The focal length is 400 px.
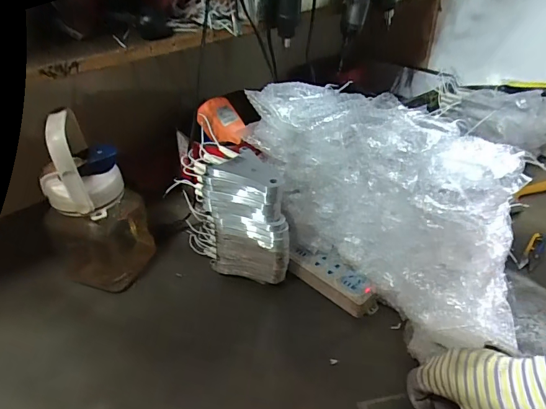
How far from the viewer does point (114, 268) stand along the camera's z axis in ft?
1.874

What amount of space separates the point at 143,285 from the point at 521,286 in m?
0.552

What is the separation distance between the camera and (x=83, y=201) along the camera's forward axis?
18.94 inches

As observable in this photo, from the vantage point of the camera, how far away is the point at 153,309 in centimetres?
53.5

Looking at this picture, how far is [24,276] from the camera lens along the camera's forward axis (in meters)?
0.598

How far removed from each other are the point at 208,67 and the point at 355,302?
1.539ft

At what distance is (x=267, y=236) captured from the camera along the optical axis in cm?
52.2

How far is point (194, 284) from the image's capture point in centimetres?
57.8

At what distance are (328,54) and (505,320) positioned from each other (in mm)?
609

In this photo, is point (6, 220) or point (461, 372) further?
point (6, 220)

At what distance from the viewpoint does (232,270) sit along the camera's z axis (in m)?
0.582

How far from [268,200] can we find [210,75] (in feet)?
1.132

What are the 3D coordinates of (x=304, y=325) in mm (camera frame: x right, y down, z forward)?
(43, 162, 528)

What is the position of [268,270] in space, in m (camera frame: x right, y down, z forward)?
(-0.006, 0.094, 0.564)

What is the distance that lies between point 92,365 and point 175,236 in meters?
0.243

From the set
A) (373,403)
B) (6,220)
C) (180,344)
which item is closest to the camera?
(373,403)

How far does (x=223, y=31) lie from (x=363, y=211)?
1.027 feet

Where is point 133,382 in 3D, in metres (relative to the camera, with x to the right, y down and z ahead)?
(-0.161, 0.206, 0.456)

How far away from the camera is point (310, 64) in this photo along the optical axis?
2.929 feet

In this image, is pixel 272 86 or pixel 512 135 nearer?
pixel 272 86

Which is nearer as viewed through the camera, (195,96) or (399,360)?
(399,360)

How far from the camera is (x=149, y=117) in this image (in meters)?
0.855

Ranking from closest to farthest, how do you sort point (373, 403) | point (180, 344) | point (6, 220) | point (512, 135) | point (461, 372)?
point (461, 372) → point (373, 403) → point (180, 344) → point (6, 220) → point (512, 135)
